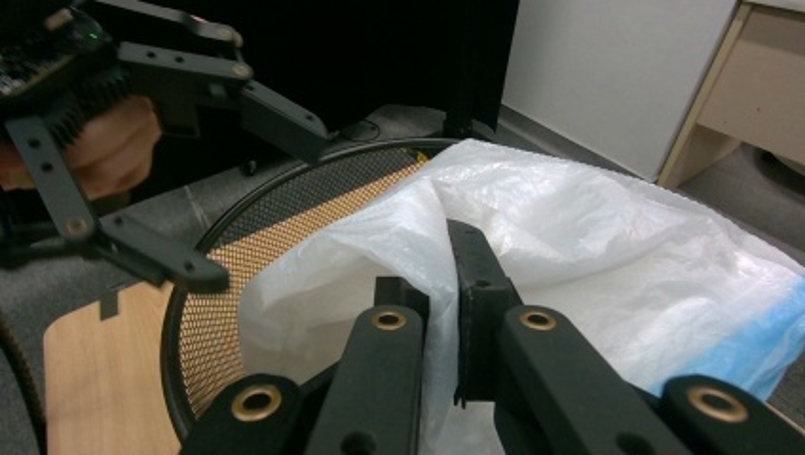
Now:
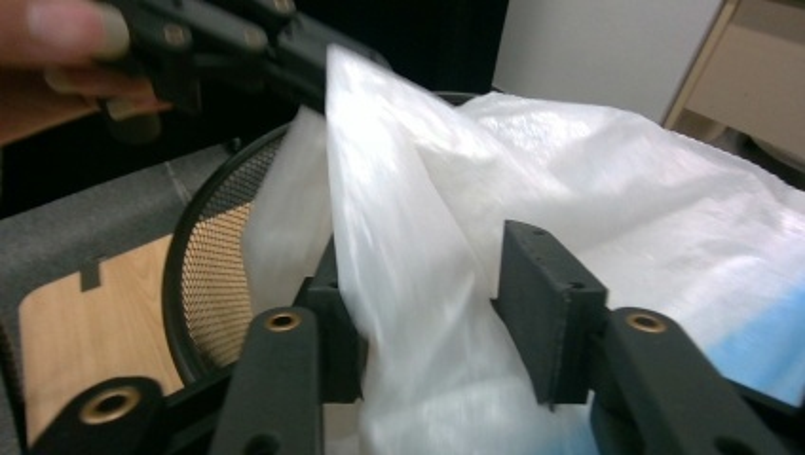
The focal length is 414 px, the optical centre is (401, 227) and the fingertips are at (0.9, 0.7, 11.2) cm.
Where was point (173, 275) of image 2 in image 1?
[172, 328]
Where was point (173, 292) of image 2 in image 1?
[172, 344]
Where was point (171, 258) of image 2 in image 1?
[171, 311]
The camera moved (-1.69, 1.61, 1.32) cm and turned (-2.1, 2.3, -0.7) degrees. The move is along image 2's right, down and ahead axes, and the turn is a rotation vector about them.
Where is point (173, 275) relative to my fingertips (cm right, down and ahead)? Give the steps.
In image 1: (172, 328)
Lens distortion: small
Without the rotation = (172, 328) rotated by (2.1, -2.3, 0.7) degrees = (151, 311)
Disparity in y = 311 - 275 = 36 px
Pixels from centre = 311 - 227 = 84 px
Depth = (focal length * move down - pixels from centre * move ahead) / disparity = (414 * 1.61 - 84 * 1.32) / 36 = (666.54 - 110.88) / 36 = 555.66 / 36 = 15.4 cm
Right of the camera = (x - centre x) * depth / focal length = (173 - 401) * 15.4 / 414 = -8.5 cm
Down from the camera = (y - centre y) * depth / focal length = (275 - 227) * 15.4 / 414 = 1.8 cm
Offset = (right, down, depth) - fingertips = (-8.5, 1.8, 15.4) - (0.9, 0.7, 11.2) = (-9.4, 1.1, 4.2) cm
Would the fingertips close on that exact spot? no
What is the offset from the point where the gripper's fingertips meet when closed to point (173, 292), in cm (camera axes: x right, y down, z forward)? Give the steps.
In image 1: (172, 344)
Lens distortion: small
Without the rotation = (172, 344) rotated by (2.1, -2.3, 0.7) degrees = (151, 327)
Disparity in y = 327 - 292 = 35 px
Pixels from centre = 327 - 227 = 100 px
Depth = (focal length * move down - pixels from centre * move ahead) / disparity = (414 * 1.61 - 100 * 1.32) / 35 = (666.54 - 132) / 35 = 534.54 / 35 = 15.3 cm
Right of the camera = (x - centre x) * depth / focal length = (173 - 401) * 15.3 / 414 = -8.4 cm
Down from the camera = (y - centre y) * depth / focal length = (292 - 227) * 15.3 / 414 = 2.4 cm
Offset = (right, down, depth) - fingertips = (-8.4, 2.4, 15.3) - (0.9, 0.7, 11.2) = (-9.3, 1.7, 4.1) cm
Would the fingertips close on that exact spot? no
